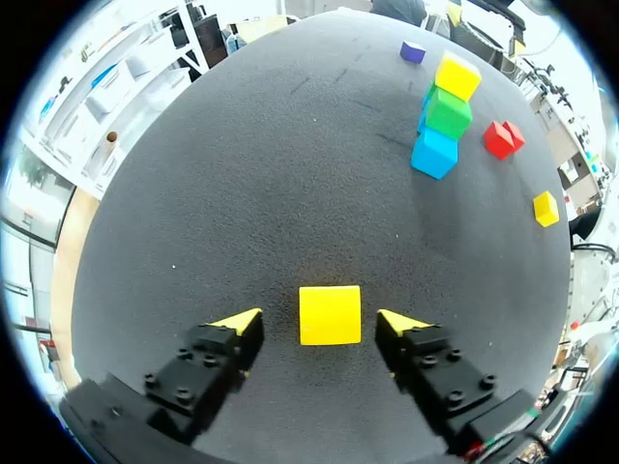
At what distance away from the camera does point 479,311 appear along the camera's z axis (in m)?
0.119

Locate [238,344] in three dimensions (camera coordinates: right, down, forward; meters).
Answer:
(-0.035, 0.047, 0.074)

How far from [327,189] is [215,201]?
0.284 ft

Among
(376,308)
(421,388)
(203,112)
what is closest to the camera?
(421,388)

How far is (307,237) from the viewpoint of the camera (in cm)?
13.5

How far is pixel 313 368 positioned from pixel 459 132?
201 millimetres

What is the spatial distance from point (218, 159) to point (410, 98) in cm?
22.0

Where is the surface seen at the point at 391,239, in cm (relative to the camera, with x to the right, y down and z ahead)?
(5.0, 0.2, 13.5)

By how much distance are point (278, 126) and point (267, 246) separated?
11.1cm

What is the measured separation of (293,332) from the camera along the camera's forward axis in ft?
0.389

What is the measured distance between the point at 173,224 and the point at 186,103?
179mm

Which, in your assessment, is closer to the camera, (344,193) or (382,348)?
(382,348)

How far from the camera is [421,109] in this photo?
0.578 ft

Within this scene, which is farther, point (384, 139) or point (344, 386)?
point (384, 139)

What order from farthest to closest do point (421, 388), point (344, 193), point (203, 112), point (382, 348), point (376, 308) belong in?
point (203, 112) → point (344, 193) → point (376, 308) → point (382, 348) → point (421, 388)

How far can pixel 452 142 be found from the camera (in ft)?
0.412

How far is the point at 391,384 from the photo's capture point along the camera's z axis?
107 millimetres

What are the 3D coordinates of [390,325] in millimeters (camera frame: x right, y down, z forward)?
(34, 42, 87)

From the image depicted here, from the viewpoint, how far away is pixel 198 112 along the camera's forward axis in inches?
6.83

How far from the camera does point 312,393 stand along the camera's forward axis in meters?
0.105

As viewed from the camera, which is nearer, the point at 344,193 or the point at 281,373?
the point at 281,373

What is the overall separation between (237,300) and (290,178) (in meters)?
0.095

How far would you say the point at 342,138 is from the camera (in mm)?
158
